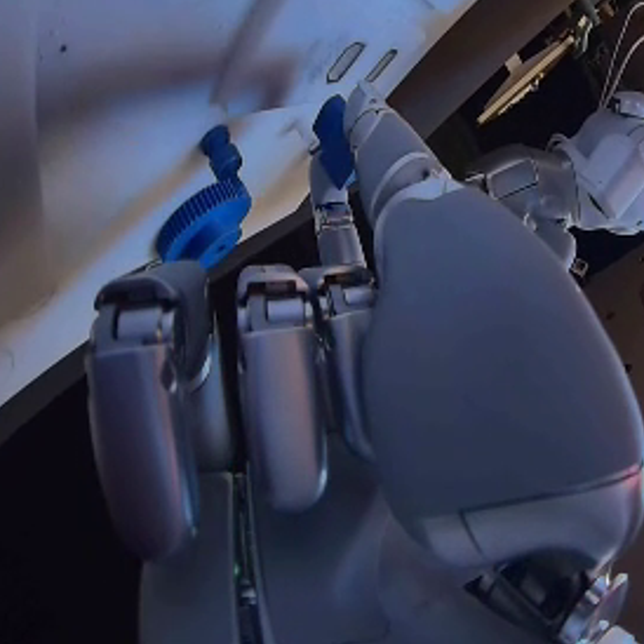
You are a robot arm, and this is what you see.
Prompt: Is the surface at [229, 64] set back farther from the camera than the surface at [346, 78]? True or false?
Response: False.

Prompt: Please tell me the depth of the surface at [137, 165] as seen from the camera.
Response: 0.108 metres.

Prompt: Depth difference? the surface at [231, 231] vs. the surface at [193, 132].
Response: 0.065 metres.

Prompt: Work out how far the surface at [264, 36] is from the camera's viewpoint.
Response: 0.084 metres.

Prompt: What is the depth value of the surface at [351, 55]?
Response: 0.122 metres.

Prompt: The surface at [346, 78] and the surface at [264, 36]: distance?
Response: 0.071 metres.

